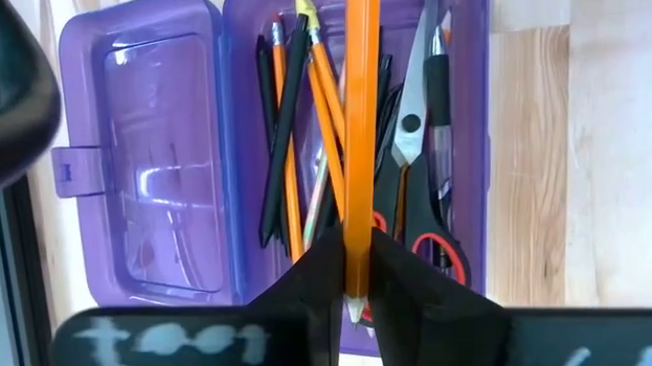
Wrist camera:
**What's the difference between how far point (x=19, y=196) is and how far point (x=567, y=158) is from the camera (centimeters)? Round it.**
About 9 cm

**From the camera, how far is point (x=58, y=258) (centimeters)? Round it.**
About 29 cm

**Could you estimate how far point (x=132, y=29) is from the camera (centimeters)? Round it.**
About 23 cm

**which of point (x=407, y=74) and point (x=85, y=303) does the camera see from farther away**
Point (x=85, y=303)

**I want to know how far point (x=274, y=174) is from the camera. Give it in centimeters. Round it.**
About 21 cm

